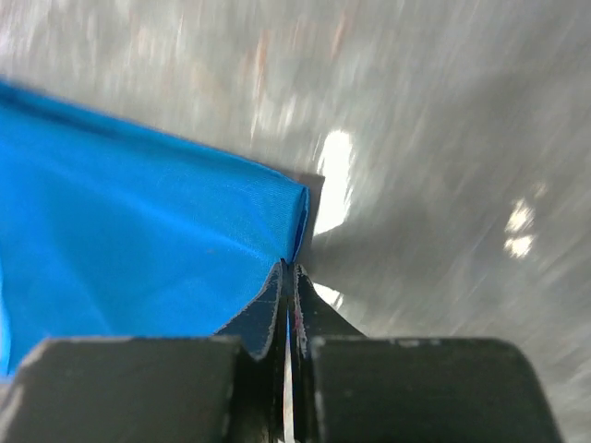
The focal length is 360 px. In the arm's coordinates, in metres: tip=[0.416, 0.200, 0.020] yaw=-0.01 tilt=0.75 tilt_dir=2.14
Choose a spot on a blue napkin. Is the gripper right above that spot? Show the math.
Blue napkin: pixel (138, 231)
Going straight down, the gripper lands at: (295, 267)
Gap right in the picture ≈ -0.085 m
Gap up in the picture ≈ 0.007 m
Picture right, in the arm's axes = (cos(yaw), sin(yaw)) = (cos(-0.01), sin(-0.01)) = (1.000, -0.010)
Picture up, in the arm's axes = (-sin(yaw), cos(yaw)) = (0.010, 1.000)
Move = gap right × picture right + gap up × picture up = -0.085 × (1.000, -0.010) + 0.007 × (0.010, 1.000) = (-0.085, 0.008) m
Target = tip + move = (0.416, 0.200) + (-0.085, 0.008) = (0.331, 0.208) m
Length of the move = √((-0.085)² + 0.008²) = 0.085 m
Lined up (within 0.02 m)? 0.085 ≥ 0.02, so no
